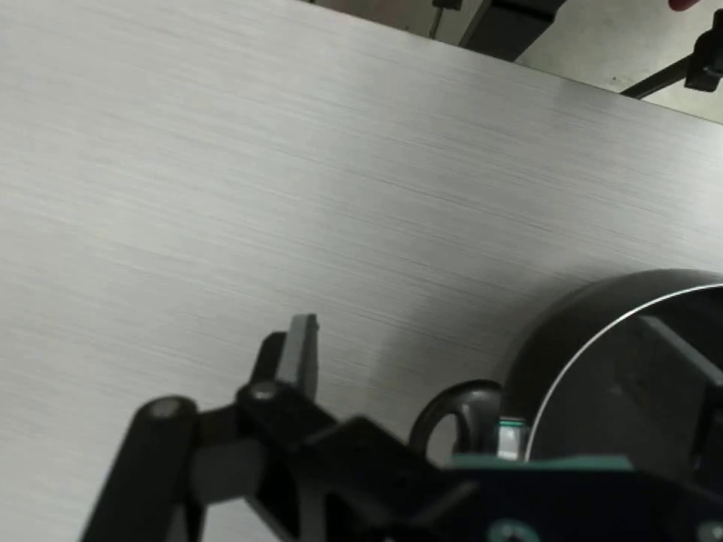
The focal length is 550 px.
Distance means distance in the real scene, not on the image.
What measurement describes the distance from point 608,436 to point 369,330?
0.698 feet

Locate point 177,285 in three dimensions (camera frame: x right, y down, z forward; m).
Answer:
(-0.151, 0.012, 0.453)

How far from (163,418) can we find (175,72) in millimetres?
393

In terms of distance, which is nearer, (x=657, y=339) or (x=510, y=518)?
(x=510, y=518)

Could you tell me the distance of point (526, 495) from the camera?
0.09 meters

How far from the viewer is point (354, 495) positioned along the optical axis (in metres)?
0.09

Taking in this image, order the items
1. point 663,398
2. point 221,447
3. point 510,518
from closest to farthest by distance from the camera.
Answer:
point 510,518 < point 221,447 < point 663,398

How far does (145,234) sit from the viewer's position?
0.45m

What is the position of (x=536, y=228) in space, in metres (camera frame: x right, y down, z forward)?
(0.138, -0.034, 0.436)

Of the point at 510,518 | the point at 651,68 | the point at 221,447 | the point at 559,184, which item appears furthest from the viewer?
the point at 651,68

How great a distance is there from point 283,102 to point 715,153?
0.34 metres

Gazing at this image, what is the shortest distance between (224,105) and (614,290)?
0.32 meters

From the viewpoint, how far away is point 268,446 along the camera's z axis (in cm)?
10.5

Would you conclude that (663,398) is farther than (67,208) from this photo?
No

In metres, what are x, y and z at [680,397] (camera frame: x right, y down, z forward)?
(0.076, 0.030, 0.131)

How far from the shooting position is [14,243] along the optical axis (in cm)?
45.5

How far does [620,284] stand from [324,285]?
0.22 metres

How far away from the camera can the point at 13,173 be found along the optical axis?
448 mm

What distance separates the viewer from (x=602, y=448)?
1.477 ft

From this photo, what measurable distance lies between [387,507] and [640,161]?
423mm

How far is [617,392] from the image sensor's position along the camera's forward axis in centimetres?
44.5

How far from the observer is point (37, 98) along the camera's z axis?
0.44m

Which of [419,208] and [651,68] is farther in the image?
[651,68]
